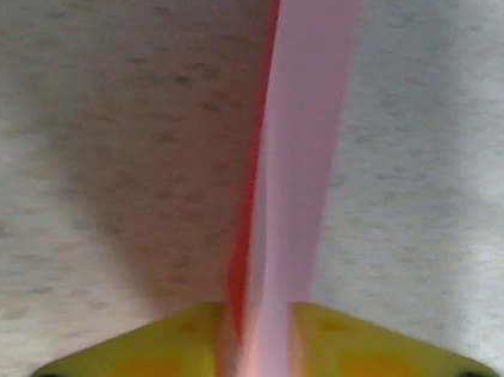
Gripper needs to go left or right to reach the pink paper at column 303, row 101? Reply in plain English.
Relative to the gripper, the pink paper at column 303, row 101 is on the right.
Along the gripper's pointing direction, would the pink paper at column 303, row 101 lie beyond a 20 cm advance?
No
